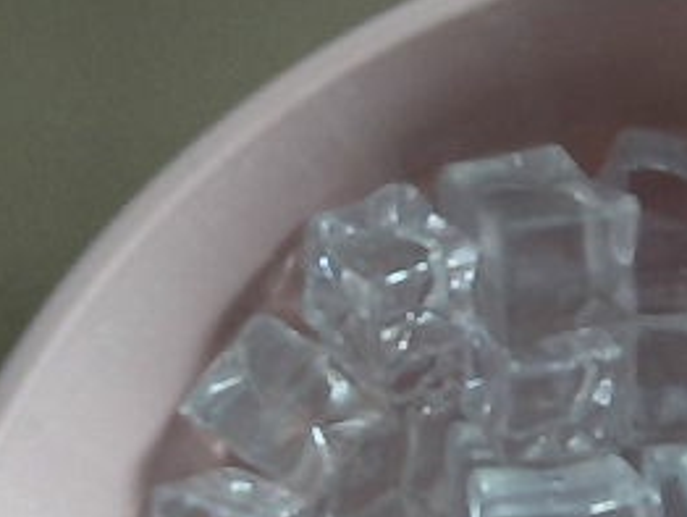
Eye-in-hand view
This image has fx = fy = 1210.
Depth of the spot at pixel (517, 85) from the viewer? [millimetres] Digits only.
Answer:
159
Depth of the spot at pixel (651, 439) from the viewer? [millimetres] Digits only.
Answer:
171
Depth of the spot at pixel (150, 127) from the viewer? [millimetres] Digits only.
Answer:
232
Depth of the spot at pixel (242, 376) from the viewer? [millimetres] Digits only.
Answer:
174
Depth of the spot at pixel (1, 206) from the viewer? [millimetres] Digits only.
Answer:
233
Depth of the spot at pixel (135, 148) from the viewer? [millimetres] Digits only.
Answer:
232
